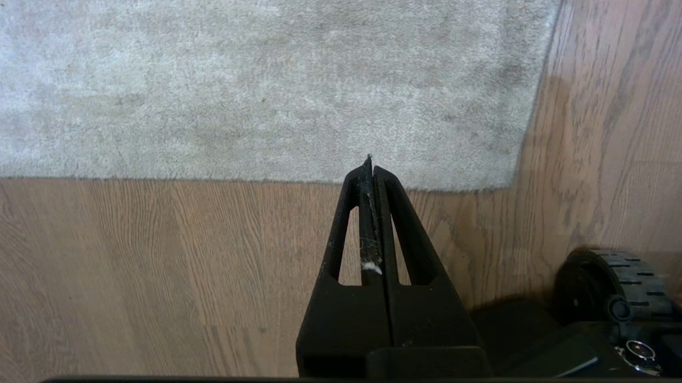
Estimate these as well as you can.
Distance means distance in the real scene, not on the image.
How far is the spot at (125, 255) to the spot at (192, 97)?
about 30.0 cm
Give me the direct distance from the spot at (172, 179) to the spot at (279, 32).
about 25.4 cm
Guess how far the spot at (272, 160) is from the lens.
about 47.2 cm
